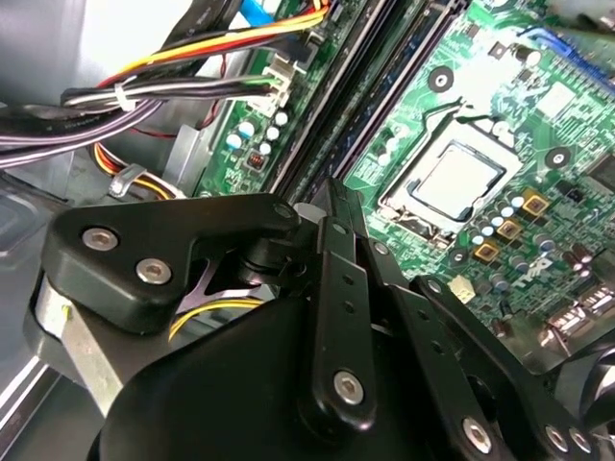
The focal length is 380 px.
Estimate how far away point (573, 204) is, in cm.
20.5
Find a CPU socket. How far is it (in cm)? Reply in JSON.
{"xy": [464, 158], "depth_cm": 19.2}
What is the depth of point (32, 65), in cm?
20.8
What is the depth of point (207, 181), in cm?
21.7
